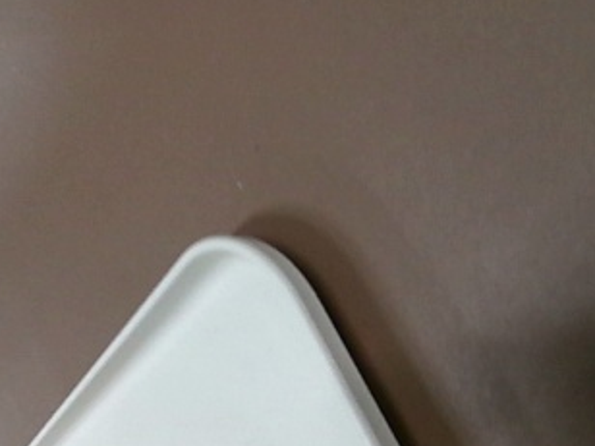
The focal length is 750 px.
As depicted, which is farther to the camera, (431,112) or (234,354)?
(234,354)

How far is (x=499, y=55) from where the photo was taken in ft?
0.513

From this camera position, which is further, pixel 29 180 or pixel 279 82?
pixel 29 180

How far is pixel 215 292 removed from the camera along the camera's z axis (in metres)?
0.226

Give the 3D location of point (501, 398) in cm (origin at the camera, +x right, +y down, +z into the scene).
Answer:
(4.4, 3.8, 16.6)

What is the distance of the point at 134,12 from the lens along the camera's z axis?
242 mm

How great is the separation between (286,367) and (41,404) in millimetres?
198

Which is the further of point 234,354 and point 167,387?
point 167,387

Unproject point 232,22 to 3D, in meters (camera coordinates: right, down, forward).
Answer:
(-0.018, -0.054, 0.210)

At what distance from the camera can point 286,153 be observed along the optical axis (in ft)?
0.664

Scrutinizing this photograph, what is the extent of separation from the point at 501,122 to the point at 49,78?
0.638ft

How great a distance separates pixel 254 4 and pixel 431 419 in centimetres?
11.5

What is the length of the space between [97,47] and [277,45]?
9.1 centimetres

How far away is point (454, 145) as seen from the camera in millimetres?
166

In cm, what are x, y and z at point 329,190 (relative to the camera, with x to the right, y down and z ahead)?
(0.7, -0.8, 19.4)

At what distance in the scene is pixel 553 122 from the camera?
0.151 meters

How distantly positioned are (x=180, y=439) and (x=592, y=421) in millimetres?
148

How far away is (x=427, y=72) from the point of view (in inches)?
6.63

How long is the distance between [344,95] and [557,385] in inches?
3.19

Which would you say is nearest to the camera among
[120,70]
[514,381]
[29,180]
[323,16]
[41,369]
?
[514,381]

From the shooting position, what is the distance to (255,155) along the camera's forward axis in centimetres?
21.1

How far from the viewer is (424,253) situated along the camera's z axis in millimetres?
176

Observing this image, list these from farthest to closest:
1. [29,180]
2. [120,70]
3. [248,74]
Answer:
[29,180]
[120,70]
[248,74]
